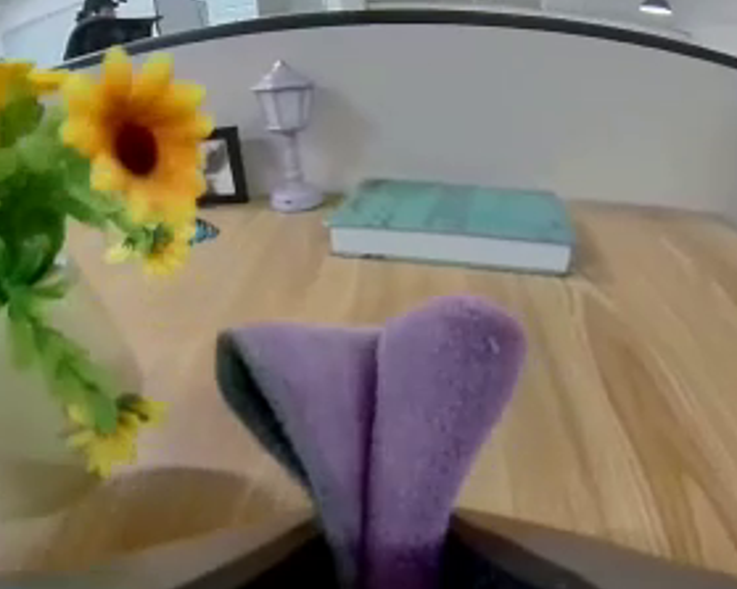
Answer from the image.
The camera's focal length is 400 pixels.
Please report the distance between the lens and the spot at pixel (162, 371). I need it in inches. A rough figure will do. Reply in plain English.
Looking through the camera, the spot at pixel (162, 371) is about 11 inches away.
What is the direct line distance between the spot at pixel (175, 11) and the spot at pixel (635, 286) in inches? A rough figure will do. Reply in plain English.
The distance separating the spot at pixel (175, 11) and the spot at pixel (635, 286) is roughly 150 inches.
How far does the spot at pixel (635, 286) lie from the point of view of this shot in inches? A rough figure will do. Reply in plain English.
Measured from the camera, the spot at pixel (635, 286) is 14 inches away.
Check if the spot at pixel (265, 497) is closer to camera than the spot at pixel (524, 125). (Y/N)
Y
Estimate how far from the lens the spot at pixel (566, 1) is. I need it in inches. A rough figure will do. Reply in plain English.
Measured from the camera, the spot at pixel (566, 1) is 182 inches away.
